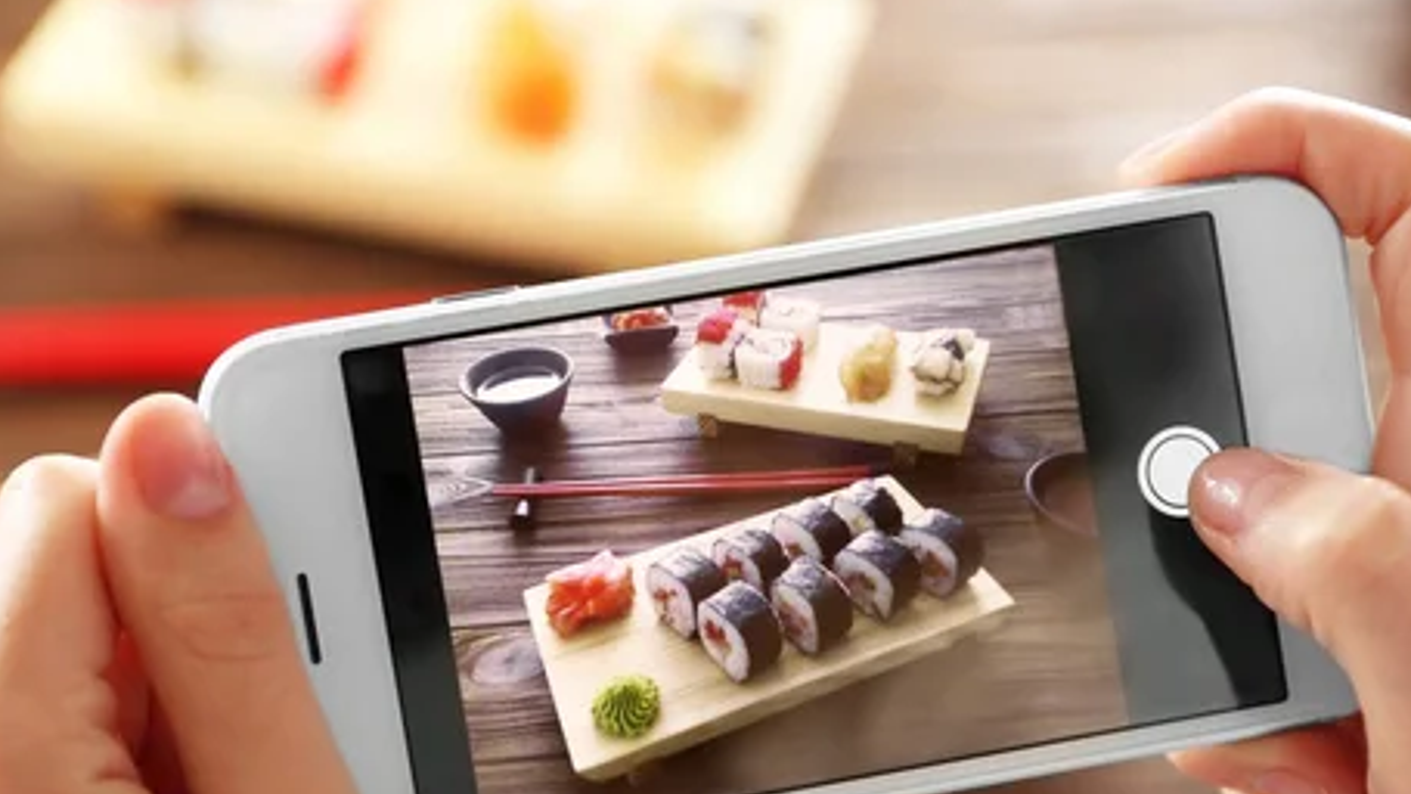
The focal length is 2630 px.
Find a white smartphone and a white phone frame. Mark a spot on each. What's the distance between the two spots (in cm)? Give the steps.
White smartphone: at (798, 522), depth ≈ 33.4 cm
White phone frame: at (333, 531), depth ≈ 31.8 cm
Difference in the image plane ≈ 5.6 cm
Depth difference = 33.4 - 31.8 = 1.6 cm
Straight-line distance = √(difference in the image plane² + depth difference²) = √(5.6² + 1.6²) = 5.8 cm
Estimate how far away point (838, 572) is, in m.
0.334
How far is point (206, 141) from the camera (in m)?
0.417
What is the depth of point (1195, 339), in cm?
32.7
